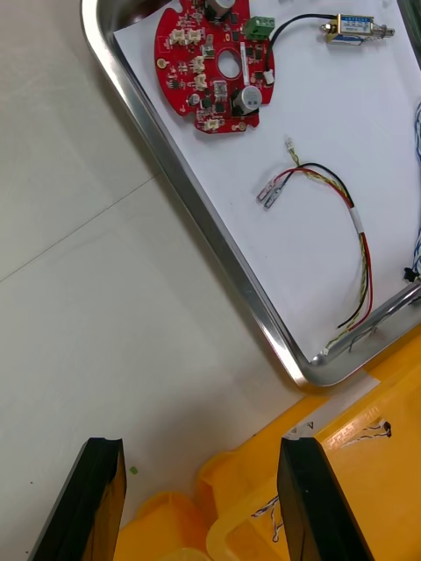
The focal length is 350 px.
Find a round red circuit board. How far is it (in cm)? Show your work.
Position in the image: (188, 53)
Endpoints: (214, 21), (214, 132)
Apparent span = 132 - 21 = 111 px
Physical span ≈ 7.2 cm
Distance = focal length * physical span / apparent span = 350 * 7.2 / 111 = 22.7 cm
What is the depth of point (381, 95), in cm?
28.1
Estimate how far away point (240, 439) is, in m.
0.317
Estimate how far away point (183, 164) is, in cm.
25.8
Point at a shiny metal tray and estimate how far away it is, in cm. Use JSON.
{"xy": [100, 22], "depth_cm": 21.6}
